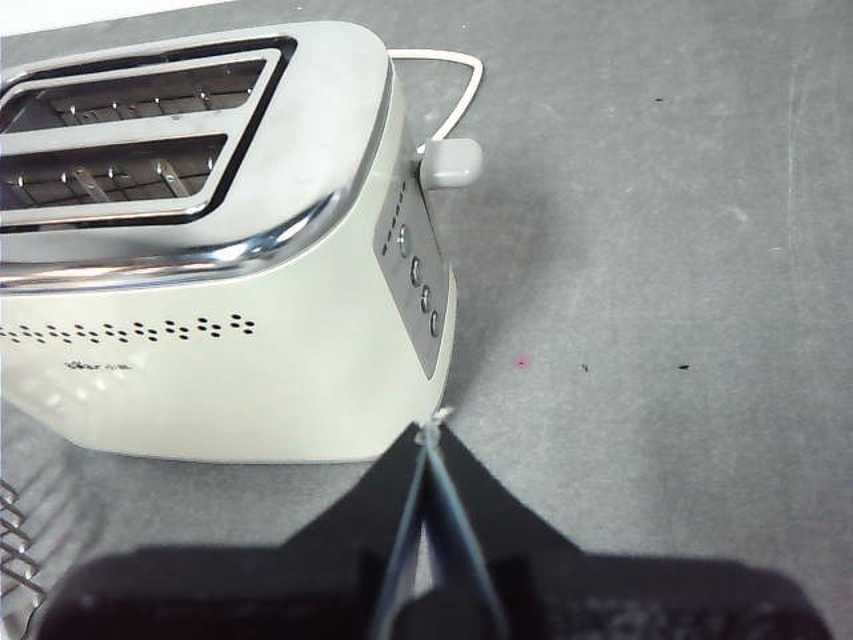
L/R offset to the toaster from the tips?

7.1 centimetres left

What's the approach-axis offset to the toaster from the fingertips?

~8.1 centimetres

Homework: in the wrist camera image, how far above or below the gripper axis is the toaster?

0.8 centimetres up

